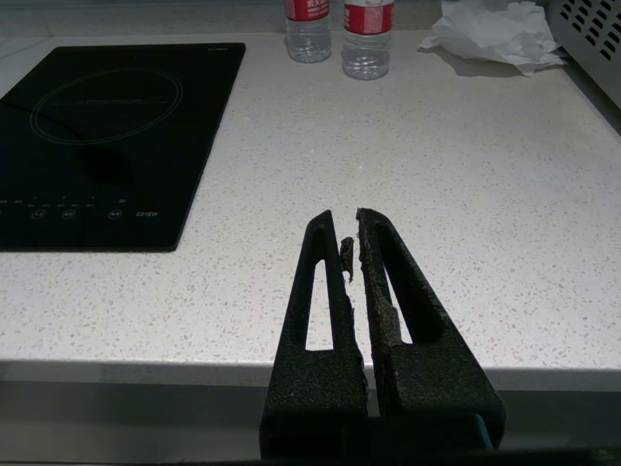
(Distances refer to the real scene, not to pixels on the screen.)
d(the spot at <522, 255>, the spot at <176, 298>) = 279 mm.
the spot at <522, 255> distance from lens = 335 mm.
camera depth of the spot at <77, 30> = 681 mm.
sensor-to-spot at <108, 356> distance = 293 mm.
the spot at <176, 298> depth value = 323 mm.
